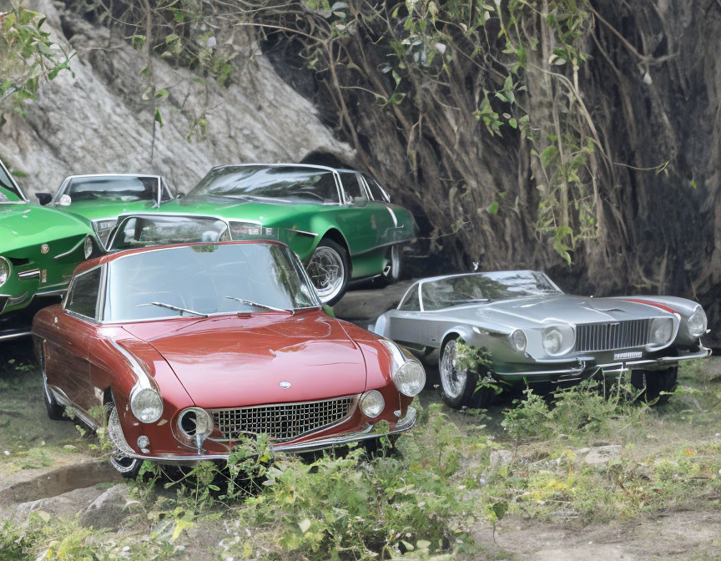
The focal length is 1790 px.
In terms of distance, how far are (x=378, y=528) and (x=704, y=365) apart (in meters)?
10.4

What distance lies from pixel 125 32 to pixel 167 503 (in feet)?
59.1

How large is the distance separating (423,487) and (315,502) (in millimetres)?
603

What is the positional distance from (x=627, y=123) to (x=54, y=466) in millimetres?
11077

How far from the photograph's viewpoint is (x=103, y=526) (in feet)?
29.3

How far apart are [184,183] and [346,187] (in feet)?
20.2

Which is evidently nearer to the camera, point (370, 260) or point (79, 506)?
point (79, 506)

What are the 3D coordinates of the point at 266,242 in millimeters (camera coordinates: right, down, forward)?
(-659, -267, 12562)

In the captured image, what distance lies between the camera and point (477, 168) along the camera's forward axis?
23.8m

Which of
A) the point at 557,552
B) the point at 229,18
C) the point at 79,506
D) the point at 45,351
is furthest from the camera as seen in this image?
the point at 229,18

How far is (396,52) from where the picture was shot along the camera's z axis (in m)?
21.4

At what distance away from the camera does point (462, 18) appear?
1983 centimetres

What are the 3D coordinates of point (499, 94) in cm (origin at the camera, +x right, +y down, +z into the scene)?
(145, -194, 1872)

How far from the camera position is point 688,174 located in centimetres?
1983

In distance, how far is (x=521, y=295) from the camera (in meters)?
16.3

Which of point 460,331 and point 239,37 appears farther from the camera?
point 239,37

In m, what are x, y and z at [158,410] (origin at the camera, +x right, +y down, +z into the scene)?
(-1.03, 0.66, 9.14)

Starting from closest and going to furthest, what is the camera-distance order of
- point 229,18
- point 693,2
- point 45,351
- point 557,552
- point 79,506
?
point 557,552 < point 79,506 < point 45,351 < point 693,2 < point 229,18

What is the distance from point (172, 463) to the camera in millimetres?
9086

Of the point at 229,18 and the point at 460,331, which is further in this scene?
the point at 229,18

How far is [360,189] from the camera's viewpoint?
69.3 feet

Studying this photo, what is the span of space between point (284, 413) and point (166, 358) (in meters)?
0.76

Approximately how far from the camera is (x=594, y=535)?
8070 millimetres
